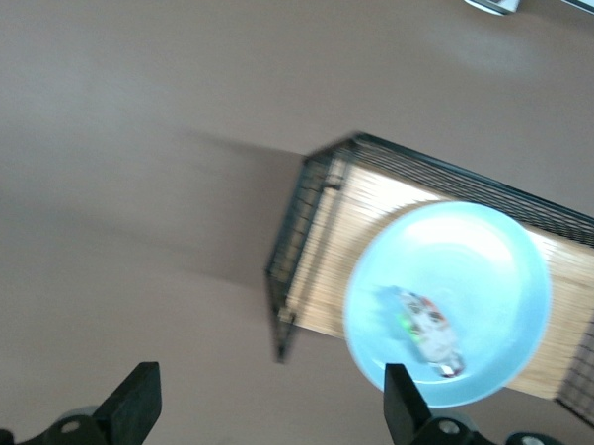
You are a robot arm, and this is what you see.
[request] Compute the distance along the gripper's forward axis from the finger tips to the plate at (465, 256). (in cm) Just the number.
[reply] 17.8
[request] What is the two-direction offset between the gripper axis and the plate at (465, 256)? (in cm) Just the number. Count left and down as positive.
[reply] (-16.0, -3.3)
